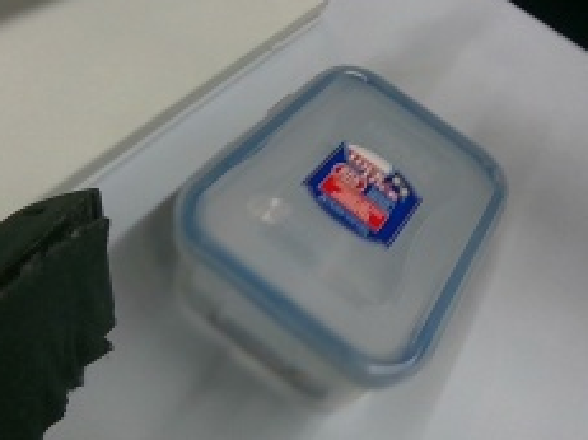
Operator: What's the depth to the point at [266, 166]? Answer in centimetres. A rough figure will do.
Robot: 19 cm
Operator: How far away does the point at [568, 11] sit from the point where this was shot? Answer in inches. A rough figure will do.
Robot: 17 in
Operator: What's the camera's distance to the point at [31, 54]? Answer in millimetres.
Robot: 237 mm
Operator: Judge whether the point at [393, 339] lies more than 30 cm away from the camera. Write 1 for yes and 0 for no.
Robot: 0
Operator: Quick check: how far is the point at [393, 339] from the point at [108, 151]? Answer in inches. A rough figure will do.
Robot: 5 in
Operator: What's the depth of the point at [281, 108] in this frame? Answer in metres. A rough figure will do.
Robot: 0.21 m
